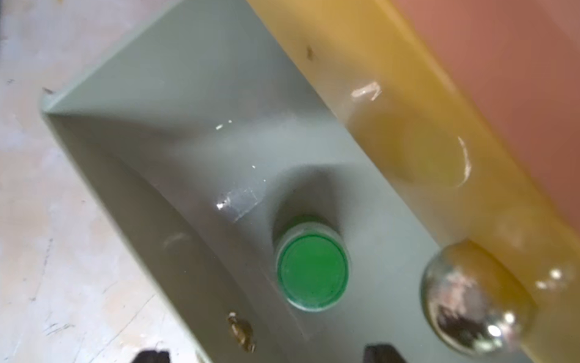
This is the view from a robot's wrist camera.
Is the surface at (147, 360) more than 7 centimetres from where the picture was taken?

Yes.

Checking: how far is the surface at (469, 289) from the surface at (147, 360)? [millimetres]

70 millimetres.

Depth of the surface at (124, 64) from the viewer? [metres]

0.142 metres.

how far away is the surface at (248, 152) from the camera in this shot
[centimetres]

23.1 centimetres.

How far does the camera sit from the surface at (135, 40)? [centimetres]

13.7 centimetres.

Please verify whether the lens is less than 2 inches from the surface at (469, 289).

No.

